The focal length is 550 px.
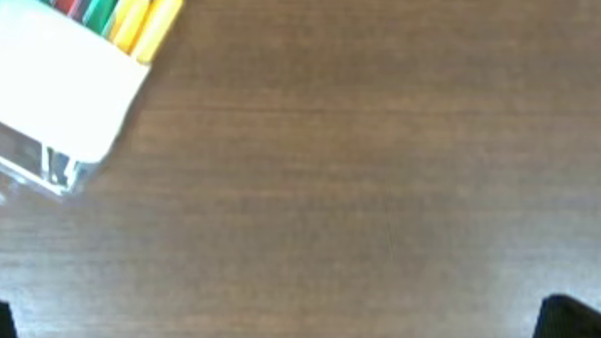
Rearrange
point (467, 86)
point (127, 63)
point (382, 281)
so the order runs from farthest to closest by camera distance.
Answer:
point (382, 281)
point (467, 86)
point (127, 63)

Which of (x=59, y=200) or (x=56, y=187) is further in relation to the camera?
(x=59, y=200)

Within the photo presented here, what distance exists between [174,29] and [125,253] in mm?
111

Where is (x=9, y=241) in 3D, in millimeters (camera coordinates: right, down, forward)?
(-145, 36, 267)

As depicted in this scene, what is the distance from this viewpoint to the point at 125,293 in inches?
10.76

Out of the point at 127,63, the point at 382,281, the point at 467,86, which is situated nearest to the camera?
the point at 127,63

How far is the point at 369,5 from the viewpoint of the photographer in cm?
24.3

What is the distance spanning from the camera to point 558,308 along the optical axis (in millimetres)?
92

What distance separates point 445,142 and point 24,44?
0.189 meters

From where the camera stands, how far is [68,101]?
22.4 cm

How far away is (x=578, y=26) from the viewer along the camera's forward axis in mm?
245

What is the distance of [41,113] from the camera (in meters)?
0.224

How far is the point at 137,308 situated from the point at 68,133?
9.8 cm

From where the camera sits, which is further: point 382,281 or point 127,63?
point 382,281

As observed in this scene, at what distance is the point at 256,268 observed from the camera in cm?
27.0

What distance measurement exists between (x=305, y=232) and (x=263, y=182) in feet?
0.105

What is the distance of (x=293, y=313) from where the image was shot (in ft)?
0.903

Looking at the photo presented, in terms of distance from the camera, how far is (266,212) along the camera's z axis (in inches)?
10.39

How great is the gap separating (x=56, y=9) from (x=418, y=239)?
192 mm

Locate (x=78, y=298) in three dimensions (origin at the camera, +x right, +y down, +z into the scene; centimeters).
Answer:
(-11.2, 6.5, 27.4)

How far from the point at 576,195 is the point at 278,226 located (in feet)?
0.463

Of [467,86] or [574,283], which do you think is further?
[574,283]

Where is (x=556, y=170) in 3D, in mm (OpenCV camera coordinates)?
(119, 0, 259)
